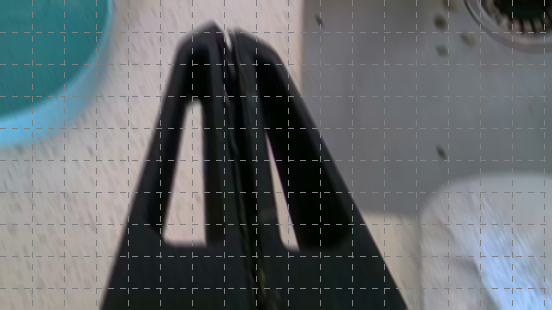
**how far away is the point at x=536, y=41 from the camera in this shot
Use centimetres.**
Around 66.9 cm

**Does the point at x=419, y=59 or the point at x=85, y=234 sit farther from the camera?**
The point at x=419, y=59

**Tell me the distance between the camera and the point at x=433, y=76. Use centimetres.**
Around 63.7 cm

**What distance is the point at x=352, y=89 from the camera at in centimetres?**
Around 62.1 cm

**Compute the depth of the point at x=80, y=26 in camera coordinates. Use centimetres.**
Around 32.2 cm

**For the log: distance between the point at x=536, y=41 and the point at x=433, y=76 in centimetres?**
Around 11.5 cm

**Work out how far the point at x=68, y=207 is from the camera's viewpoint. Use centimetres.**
Around 30.3 cm

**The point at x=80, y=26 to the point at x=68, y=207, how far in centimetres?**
Around 9.3 cm

